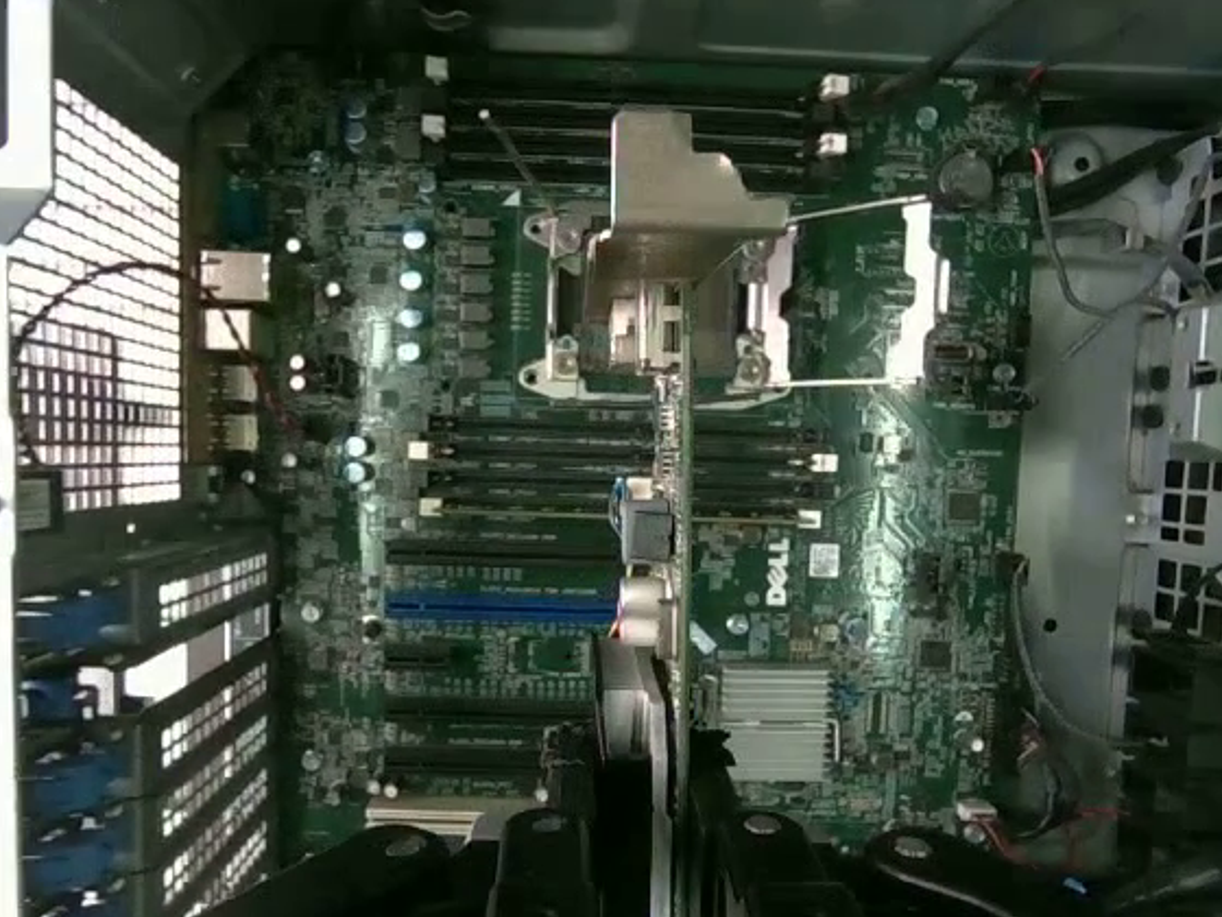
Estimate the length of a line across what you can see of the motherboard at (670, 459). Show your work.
True size ≈ 29.0 cm
Edges: (257, 455), (1017, 464)
Size in the image = √((1017 − 257)² + (464 − 455)²) = 760 px
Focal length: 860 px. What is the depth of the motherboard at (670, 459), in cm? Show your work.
Depth = focal length × true size ÷ size in the image = 860 × 29.0 ÷ 760 = 32.8 cm
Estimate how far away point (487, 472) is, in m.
0.325
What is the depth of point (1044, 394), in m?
0.342
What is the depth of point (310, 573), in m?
0.331
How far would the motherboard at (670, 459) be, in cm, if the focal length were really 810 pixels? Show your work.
Depth = focal length × true size ÷ size in the image = 810 × 29.0 ÷ 760 = 30.9 cm
